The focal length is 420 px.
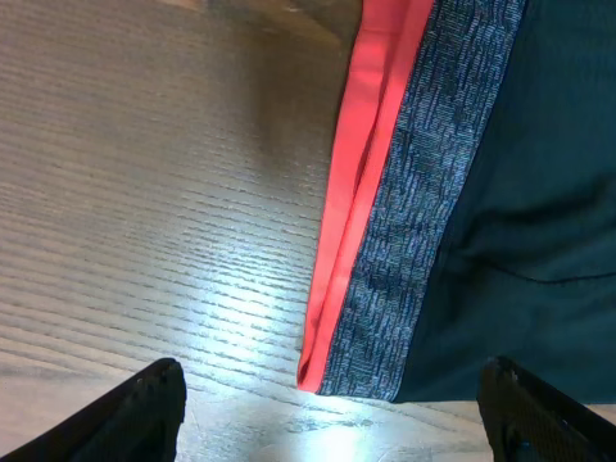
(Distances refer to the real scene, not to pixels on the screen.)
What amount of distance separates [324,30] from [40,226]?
0.518 feet

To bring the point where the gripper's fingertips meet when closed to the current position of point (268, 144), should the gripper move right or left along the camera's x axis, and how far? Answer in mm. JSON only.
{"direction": "left", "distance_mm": 23}

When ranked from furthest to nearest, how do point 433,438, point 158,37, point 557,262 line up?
point 433,438
point 557,262
point 158,37

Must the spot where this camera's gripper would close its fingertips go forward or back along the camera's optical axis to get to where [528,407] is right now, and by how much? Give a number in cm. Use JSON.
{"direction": "back", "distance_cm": 2.3}

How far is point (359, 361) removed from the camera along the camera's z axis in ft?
0.679

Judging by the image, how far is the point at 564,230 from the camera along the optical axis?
201mm

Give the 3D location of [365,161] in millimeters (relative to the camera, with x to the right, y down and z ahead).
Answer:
(26, -32, 191)

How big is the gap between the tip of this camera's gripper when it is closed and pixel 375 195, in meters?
0.110

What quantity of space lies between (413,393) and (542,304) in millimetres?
82

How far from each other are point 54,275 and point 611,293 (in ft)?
0.923

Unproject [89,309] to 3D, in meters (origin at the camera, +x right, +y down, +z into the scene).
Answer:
(-0.107, 0.039, 0.210)

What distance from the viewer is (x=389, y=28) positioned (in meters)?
0.181

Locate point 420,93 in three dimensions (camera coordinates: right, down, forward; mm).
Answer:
(50, -61, 182)

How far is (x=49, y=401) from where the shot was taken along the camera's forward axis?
0.723 ft

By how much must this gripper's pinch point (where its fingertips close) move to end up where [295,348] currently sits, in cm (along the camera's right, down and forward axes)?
(-1.1, 2.6, 12.0)

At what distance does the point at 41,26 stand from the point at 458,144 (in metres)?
0.187

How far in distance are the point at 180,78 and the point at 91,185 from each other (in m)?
0.064

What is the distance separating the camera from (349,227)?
0.193m

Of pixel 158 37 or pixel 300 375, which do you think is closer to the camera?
pixel 158 37

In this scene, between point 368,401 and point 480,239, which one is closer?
point 480,239

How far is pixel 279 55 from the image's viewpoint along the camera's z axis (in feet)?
0.605

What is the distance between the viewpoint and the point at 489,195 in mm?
197

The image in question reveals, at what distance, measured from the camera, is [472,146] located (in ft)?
0.612

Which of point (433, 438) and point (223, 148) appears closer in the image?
point (223, 148)

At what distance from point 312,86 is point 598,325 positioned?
194 mm

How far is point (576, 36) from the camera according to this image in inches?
7.14

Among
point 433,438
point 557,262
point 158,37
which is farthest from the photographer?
point 433,438
